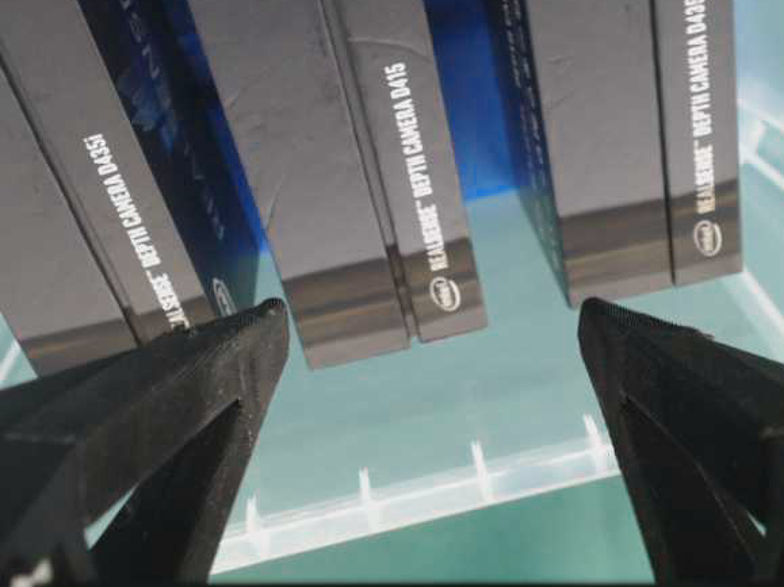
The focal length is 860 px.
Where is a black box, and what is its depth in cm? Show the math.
Position in the image: (693, 6)
Endpoints: (663, 127), (735, 121)
Apparent size = sqrt((735 - 663)**2 + (127 - 121)**2) = 72 px
Actual size ~ 1.9 cm
Distance from the camera = focal length * actual size / apparent size = 860 * 1.9 / 72 = 22.7 cm
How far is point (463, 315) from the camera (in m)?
0.25
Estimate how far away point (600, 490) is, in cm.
43.1
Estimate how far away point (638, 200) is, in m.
0.23
